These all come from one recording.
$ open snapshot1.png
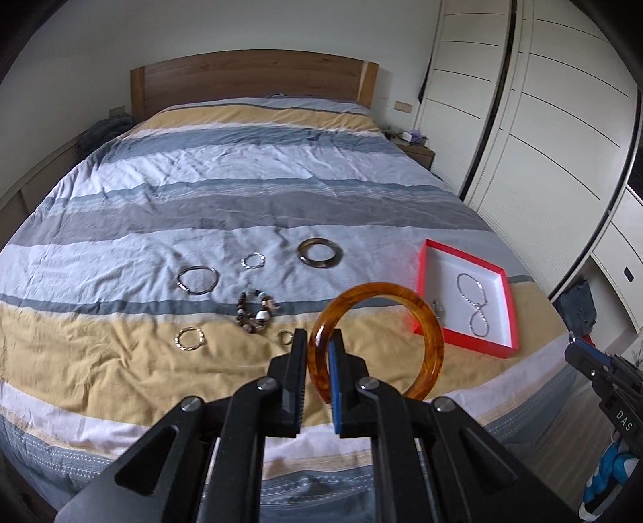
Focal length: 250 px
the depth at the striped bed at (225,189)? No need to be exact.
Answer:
588 mm.
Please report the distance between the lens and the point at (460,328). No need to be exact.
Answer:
370 mm.
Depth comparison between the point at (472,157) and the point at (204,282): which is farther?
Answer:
The point at (472,157).
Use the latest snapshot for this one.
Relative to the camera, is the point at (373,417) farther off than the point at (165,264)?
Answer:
Nope.
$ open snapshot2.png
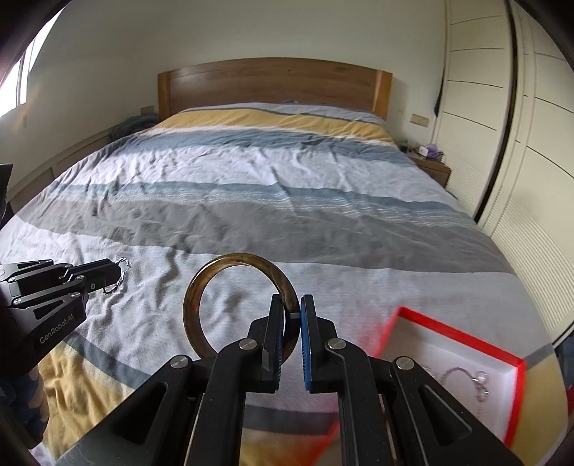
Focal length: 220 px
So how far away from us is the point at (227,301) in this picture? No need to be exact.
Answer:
240 mm.
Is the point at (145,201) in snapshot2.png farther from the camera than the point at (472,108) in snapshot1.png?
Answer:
Nope.
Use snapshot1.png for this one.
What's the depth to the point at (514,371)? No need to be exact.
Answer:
305 mm.
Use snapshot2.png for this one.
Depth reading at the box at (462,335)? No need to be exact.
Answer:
169 mm.
